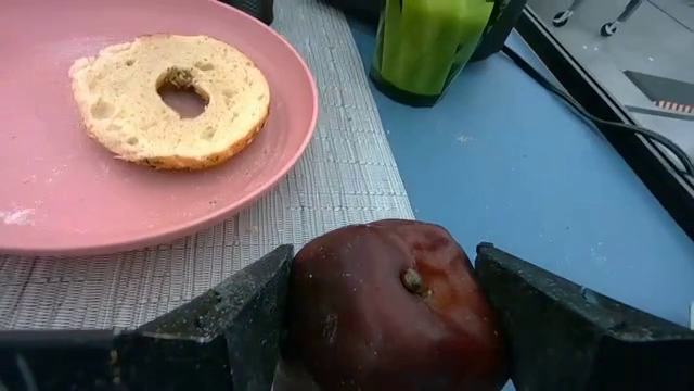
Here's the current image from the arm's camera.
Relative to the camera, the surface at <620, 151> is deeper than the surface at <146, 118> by 127 millimetres.
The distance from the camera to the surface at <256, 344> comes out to 74 millimetres.
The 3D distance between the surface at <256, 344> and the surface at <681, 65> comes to 4334 millimetres.
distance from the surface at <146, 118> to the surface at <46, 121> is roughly 56 millimetres
